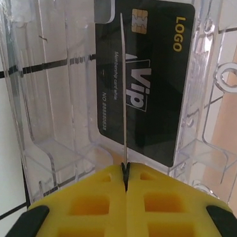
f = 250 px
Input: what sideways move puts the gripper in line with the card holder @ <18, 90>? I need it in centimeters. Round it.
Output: left by 6
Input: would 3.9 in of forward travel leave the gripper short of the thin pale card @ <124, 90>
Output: no
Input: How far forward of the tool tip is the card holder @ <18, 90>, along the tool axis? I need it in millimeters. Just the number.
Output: 59
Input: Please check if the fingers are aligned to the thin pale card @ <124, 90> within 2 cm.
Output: yes
